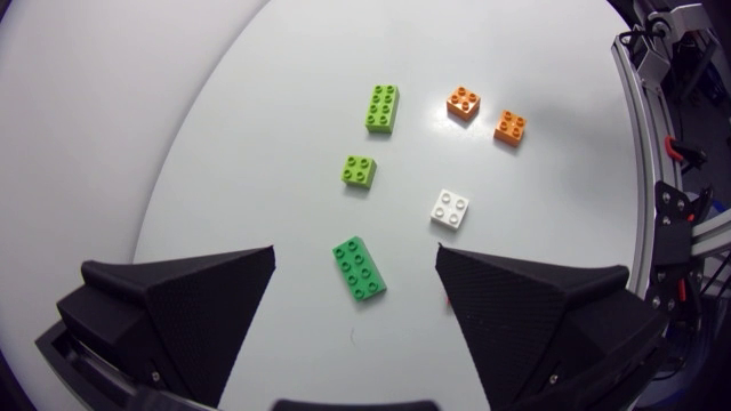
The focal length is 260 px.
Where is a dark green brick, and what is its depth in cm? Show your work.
Position in the image: (360, 268)
Opposite edges: (343, 277), (374, 261)
Apparent size = sqrt((374 - 343)^2 + (277 - 261)^2) = 35 px
Actual size ≈ 3.6 cm
Depth = focal length * actual size / apparent size = 260 * 3.6 / 35 = 26.7 cm
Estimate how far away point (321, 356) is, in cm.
25.4
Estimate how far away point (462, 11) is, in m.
0.353
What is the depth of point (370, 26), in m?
0.405
